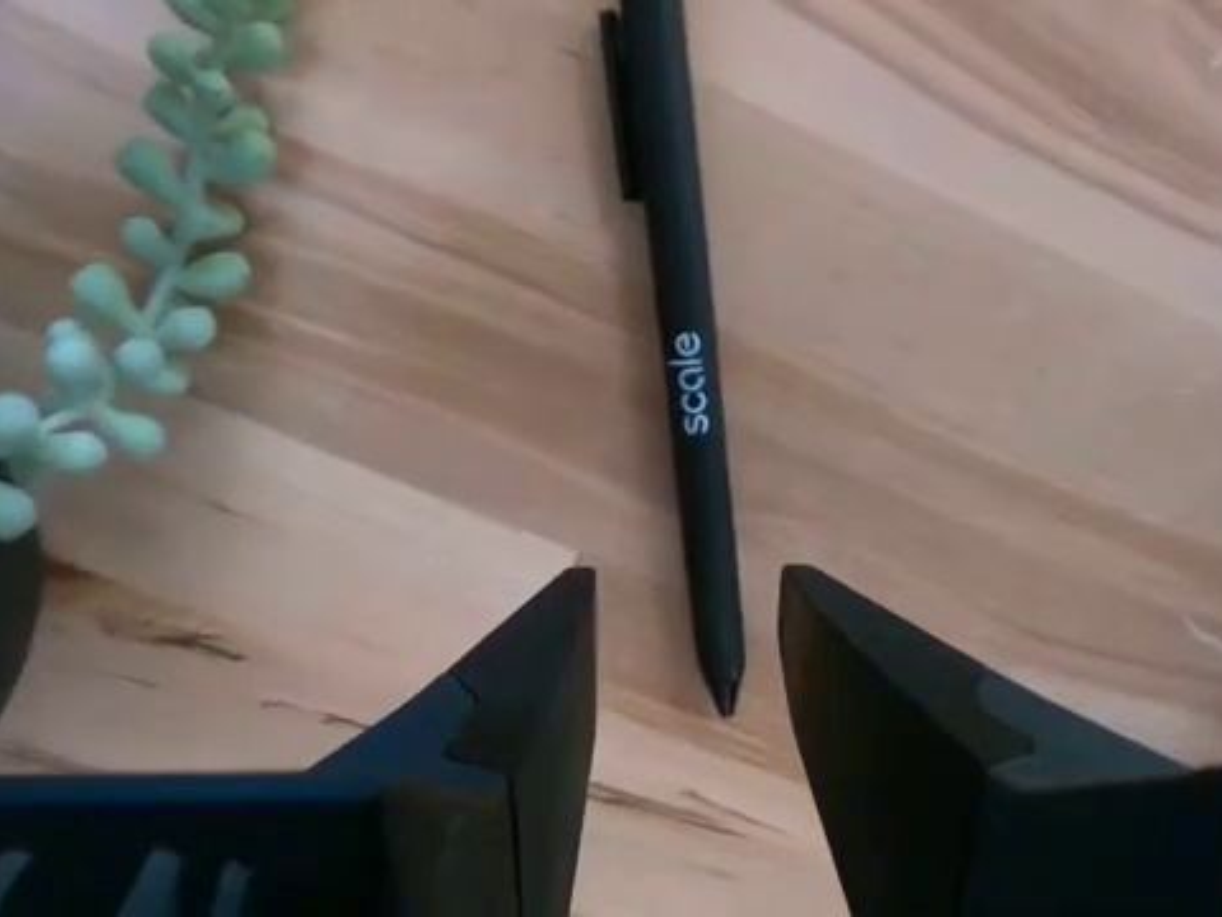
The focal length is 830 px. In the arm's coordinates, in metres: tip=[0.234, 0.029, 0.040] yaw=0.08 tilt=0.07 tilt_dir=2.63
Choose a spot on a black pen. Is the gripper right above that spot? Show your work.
Black pen: at (714, 556)
Going straight down, the gripper lands at: (692, 482)
Gap right in the picture ≈ 0.005 m
Gap up in the picture ≈ -0.015 m
Picture right, in the arm's axes = (cos(yaw), sin(yaw)) = (cos(0.08), sin(0.08)) = (0.997, 0.080)
Picture up, in the arm's axes = (-sin(yaw), cos(yaw)) = (-0.080, 0.997)
Move = gap right × picture right + gap up × picture up = 0.005 × (0.997, 0.080) + (-0.015) × (-0.080, 0.997) = (0.006, -0.015) m
New position = tip + move = (0.234, 0.029) + (0.006, -0.015) = (0.240, 0.014) m
Distance to move = √(0.006² + (-0.015)²) = 0.016 m
Lined up (within 0.02 m)? 0.016 < 0.02, so yes
